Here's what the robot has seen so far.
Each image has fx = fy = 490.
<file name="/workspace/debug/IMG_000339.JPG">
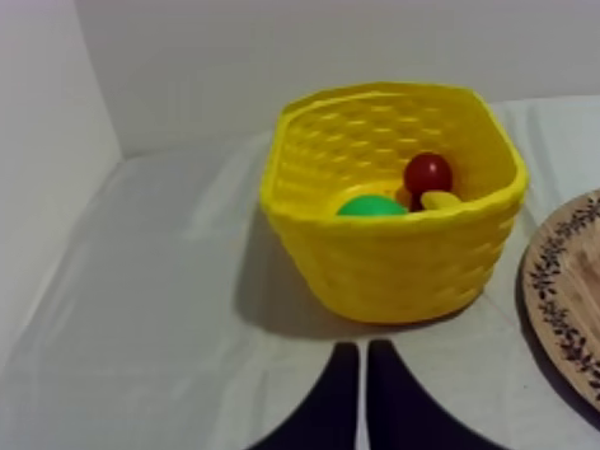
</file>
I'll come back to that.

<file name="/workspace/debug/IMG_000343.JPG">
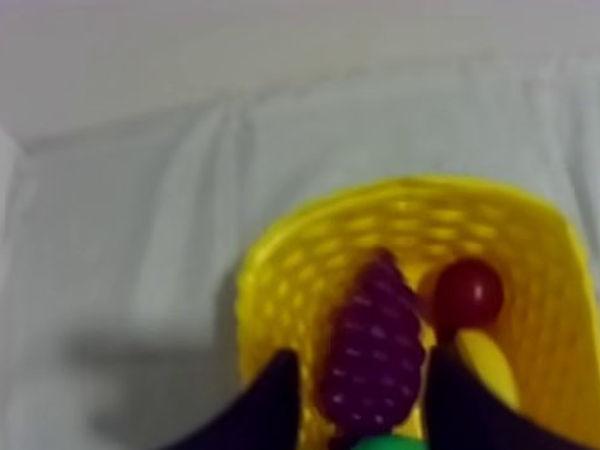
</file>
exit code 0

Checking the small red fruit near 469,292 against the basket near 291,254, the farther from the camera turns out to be the small red fruit.
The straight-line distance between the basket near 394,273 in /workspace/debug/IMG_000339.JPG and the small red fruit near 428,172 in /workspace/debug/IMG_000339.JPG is 17 centimeters.
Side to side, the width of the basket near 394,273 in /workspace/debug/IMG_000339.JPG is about 17 centimeters.
